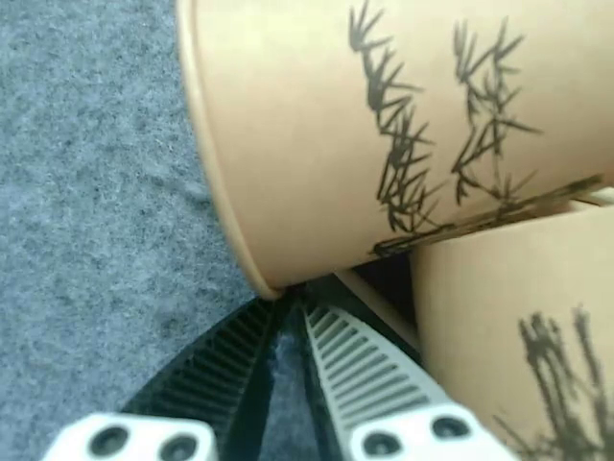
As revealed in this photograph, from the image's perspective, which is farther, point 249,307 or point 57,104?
point 57,104

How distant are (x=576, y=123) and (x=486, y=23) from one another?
0.025 m

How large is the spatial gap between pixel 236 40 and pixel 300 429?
10.9cm

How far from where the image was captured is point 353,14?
0.071 meters

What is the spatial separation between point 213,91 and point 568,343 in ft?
0.252

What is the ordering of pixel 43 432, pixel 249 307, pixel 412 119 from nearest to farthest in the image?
pixel 412 119, pixel 249 307, pixel 43 432

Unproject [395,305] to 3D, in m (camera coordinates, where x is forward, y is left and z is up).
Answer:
(0.127, -0.026, -0.023)

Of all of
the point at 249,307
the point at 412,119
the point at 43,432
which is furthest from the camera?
the point at 43,432

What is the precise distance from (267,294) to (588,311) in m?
0.061

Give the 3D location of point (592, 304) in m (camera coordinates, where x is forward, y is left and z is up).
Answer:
(0.075, -0.050, -0.013)

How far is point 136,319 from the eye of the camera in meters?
0.140

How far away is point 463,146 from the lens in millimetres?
79

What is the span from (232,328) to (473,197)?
65 millimetres

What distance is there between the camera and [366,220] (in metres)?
0.087

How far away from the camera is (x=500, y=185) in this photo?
8.4 cm

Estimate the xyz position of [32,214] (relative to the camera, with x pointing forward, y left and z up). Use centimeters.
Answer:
(14.8, 9.3, 0.5)

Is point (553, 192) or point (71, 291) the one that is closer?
point (553, 192)

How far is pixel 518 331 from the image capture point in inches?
3.20

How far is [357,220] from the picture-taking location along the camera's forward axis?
0.284 ft

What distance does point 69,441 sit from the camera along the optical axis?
0.072 metres

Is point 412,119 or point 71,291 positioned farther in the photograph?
point 71,291

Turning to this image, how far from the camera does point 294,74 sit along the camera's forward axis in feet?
0.240

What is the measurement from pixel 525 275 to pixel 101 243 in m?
0.126
